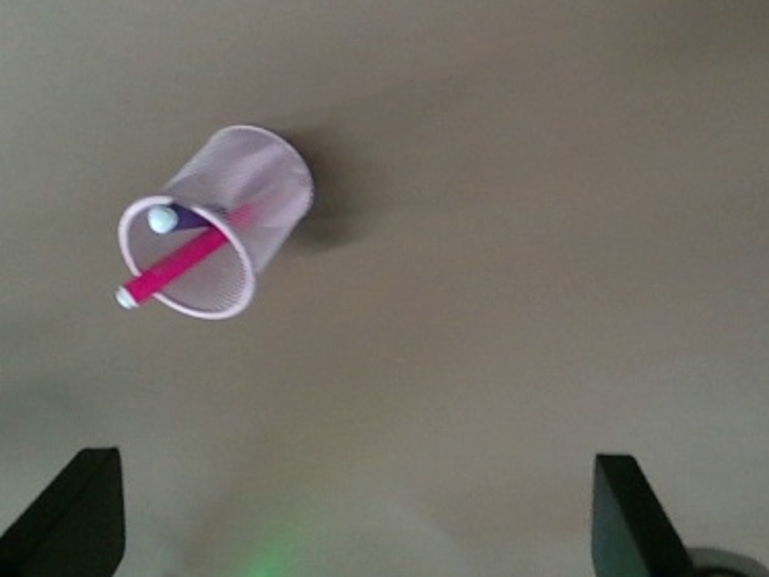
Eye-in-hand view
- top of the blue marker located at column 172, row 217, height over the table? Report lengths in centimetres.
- 10.9 cm
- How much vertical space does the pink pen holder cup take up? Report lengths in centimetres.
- 9.3 cm
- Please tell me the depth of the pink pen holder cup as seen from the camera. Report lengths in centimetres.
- 49.4 cm
